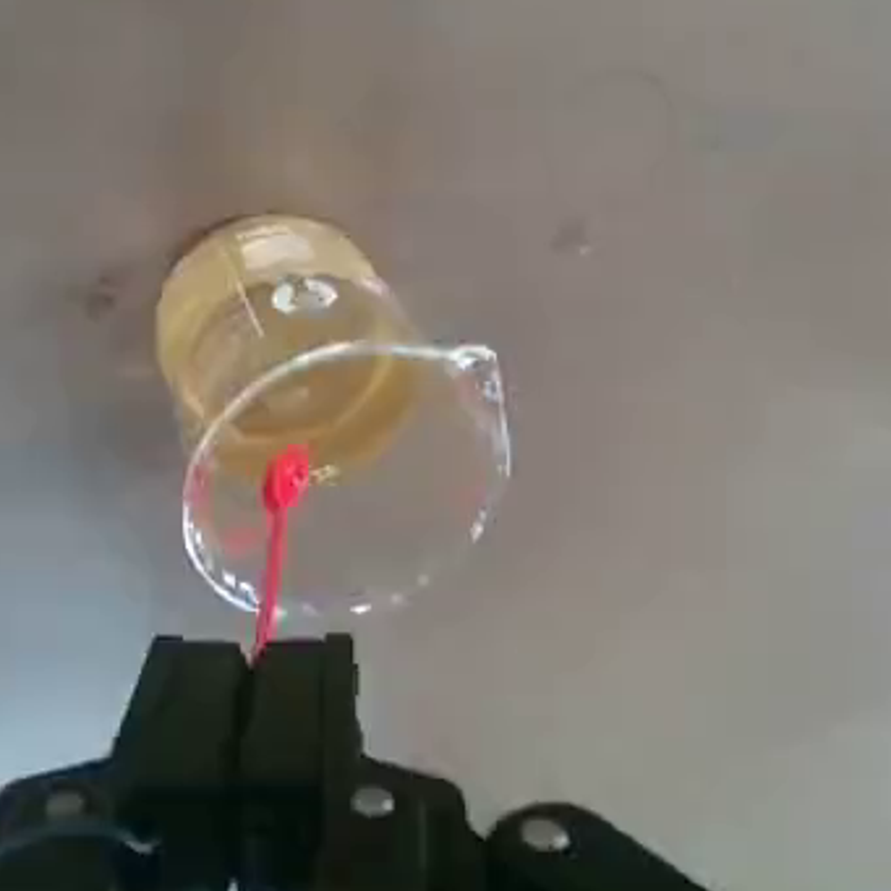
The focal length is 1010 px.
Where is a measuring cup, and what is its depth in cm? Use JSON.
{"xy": [288, 348], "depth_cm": 23.1}
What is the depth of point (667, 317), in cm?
34.8
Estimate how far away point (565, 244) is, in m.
0.325
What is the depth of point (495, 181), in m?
0.308
